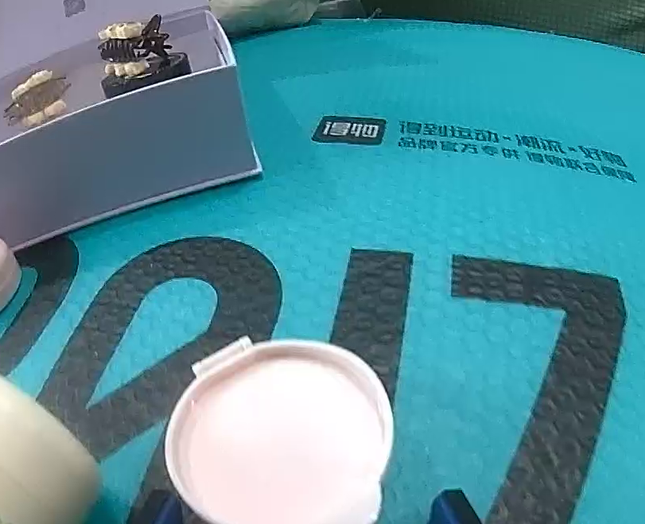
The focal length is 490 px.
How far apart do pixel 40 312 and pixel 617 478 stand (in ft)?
0.743

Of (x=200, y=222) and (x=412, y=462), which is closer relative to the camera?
(x=412, y=462)

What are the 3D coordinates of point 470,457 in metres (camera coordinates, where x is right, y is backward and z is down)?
(0.043, -0.126, 0.054)

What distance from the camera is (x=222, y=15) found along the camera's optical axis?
45.3 cm

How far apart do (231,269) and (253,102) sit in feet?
0.581

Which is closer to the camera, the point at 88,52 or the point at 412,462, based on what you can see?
the point at 412,462

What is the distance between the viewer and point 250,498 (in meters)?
0.101

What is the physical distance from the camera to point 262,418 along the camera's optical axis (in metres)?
0.118

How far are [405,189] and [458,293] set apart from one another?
0.071 metres

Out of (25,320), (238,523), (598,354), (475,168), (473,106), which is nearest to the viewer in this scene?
(238,523)

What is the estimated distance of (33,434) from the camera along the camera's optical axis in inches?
3.77

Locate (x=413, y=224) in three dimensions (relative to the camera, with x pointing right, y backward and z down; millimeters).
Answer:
(39, -207, -17)

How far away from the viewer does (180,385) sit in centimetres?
15.4

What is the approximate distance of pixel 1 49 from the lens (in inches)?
13.36

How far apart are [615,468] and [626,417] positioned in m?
0.020

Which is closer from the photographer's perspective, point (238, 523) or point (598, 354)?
point (238, 523)

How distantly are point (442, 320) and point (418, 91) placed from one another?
0.696 ft

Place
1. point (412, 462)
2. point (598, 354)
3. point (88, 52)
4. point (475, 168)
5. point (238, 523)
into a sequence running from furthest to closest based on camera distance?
point (88, 52) → point (475, 168) → point (598, 354) → point (412, 462) → point (238, 523)

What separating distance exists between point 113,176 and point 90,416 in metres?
0.120

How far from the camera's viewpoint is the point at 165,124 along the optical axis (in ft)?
0.695

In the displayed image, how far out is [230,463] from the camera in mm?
109

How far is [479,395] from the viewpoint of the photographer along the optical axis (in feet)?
0.464

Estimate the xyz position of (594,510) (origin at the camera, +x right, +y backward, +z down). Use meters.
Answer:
(0.078, -0.108, 0.064)
